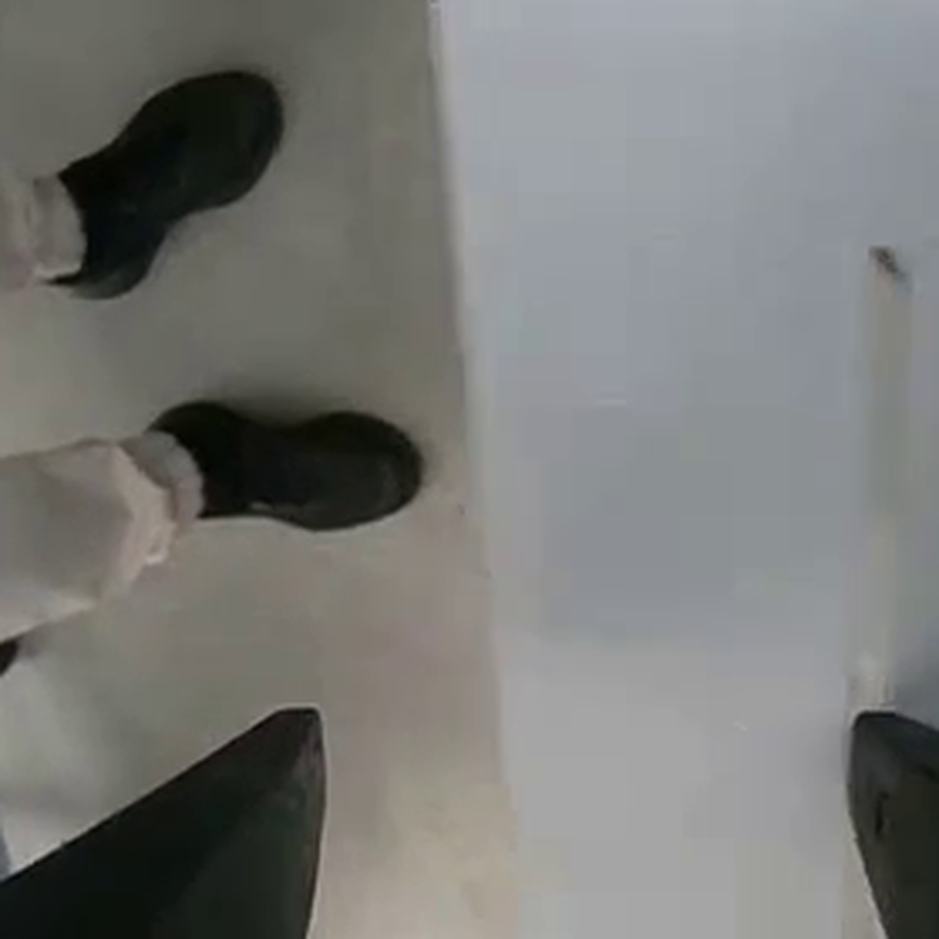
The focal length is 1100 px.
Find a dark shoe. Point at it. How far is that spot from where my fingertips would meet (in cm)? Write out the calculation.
Where the fingertips would meet: at (620, 772), depth ~ 10.9 cm
Dark shoe: at (186, 159), depth ~ 100.4 cm
Ahead = object depth - fingertip depth = 100.4 - 10.9 = 89.5 cm
Right of the fingertips ~ -31.2 cm
Down from the fingertips ~ -41.2 cm
Total distance = sqrt(ahead**2 + right**2 + down**2) = sqrt(89.5**2 + (-31.2)**2 + (-41.2)**2) = 103.3 cm
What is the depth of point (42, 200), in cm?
98.8
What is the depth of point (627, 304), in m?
0.115
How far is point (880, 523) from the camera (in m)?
0.112
